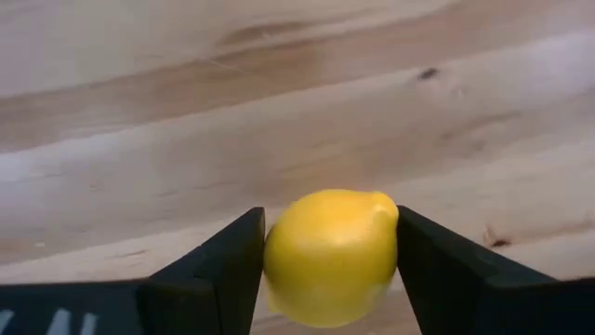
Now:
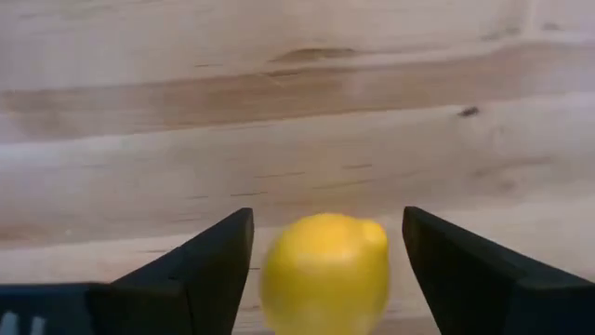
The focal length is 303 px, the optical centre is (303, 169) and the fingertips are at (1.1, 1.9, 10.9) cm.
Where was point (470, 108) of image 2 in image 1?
[429, 70]
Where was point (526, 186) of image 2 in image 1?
[496, 144]
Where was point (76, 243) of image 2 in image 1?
[53, 254]
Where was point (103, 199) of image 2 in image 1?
[73, 206]
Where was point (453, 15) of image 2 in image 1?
out of view
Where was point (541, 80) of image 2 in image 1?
[494, 32]
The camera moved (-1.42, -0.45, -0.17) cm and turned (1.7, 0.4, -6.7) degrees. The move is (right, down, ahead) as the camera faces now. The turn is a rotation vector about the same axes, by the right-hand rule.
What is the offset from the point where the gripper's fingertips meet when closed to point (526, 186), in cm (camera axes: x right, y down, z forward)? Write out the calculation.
Same point in image 1: (496, 144)
Lens distortion: small
With the camera's turn undone = (496, 144) rotated by (-1.7, -0.4, 6.7) degrees = (494, 176)
Parallax in x = 494 - 526 = -32 px
Pixels from centre = 494 - 303 = 191 px
Depth = (focal length · move right - pixels from centre · move ahead) / parallax = (303 · (-1.42) - 191 · (-0.17)) / (-32) = (-430.26 - (-32.47)) / (-32) = -397.79 / (-32) = 12.4 cm
Right of the camera = (x - centre x) · depth / focal length = (526 - 303) · 12.4 / 303 = 9.1 cm
Down from the camera = (y - centre y) · depth / focal length = (186 - 169) · 12.4 / 303 = 0.7 cm
From the fingertips = (right, down, depth) - fingertips = (9.1, 0.7, 12.4) - (1.1, 1.9, 10.9) = (8.0, -1.2, 1.5) cm
If I closed now, would that point be between the fingertips? no
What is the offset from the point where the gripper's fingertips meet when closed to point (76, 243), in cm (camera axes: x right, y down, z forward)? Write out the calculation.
Same point in image 1: (53, 254)
Lens distortion: small
With the camera's turn undone = (53, 254) rotated by (-1.7, -0.4, 6.7) degrees = (39, 234)
Parallax in x = 39 - 76 = -37 px
Pixels from centre = 39 - 303 = -264 px
Depth = (focal length · move right - pixels from centre · move ahead) / parallax = (303 · (-1.42) - (-264) · (-0.17)) / (-37) = (-430.26 - 44.88) / (-37) = -475.14 / (-37) = 12.8 cm
Right of the camera = (x - centre x) · depth / focal length = (76 - 303) · 12.8 / 303 = -9.6 cm
Down from the camera = (y - centre y) · depth / focal length = (243 - 169) · 12.8 / 303 = 3.1 cm
From the fingertips = (right, down, depth) - fingertips = (-9.6, 3.1, 12.8) - (1.1, 1.9, 10.9) = (-10.7, 1.2, 1.9) cm
If I closed now, would that point be between the fingertips? no
